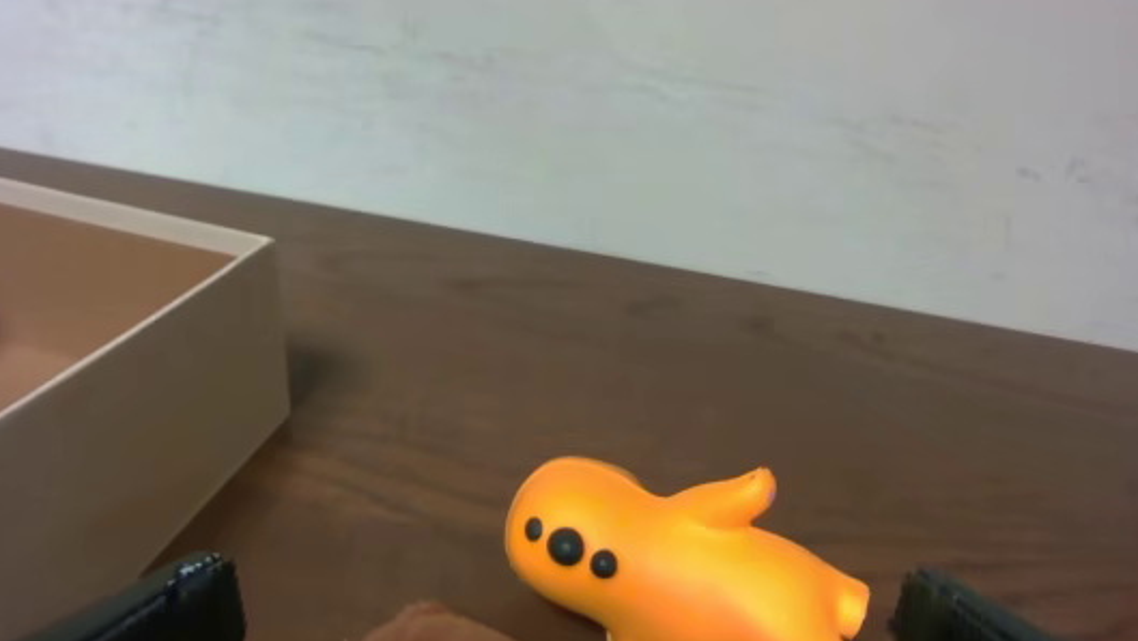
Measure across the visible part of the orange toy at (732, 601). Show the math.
Real size ≈ 11.4 cm
Edges: (556, 601), (868, 601)
Apparent size = 868 − 556 = 312 px
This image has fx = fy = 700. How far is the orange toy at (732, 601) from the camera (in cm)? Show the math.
Distance = focal length × real size / apparent size = 700 × 11.4 / 312 = 25.6 cm
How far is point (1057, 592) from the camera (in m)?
0.345
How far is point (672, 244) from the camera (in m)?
0.607
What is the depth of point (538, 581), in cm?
27.0
